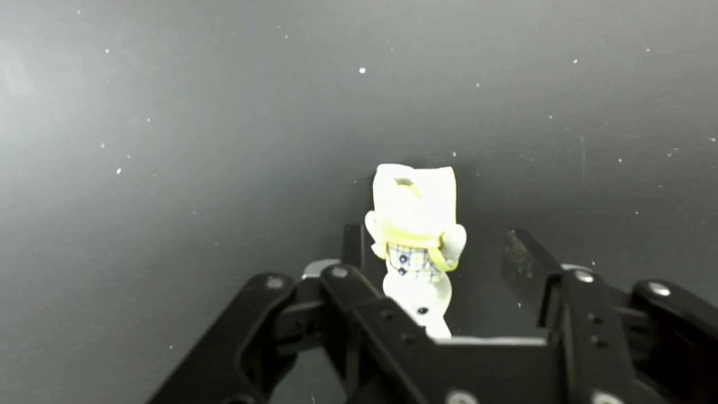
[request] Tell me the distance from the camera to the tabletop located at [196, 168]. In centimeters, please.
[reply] approximately 19.3 cm
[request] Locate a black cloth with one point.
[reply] not found
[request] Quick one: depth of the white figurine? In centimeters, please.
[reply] approximately 18.5 cm
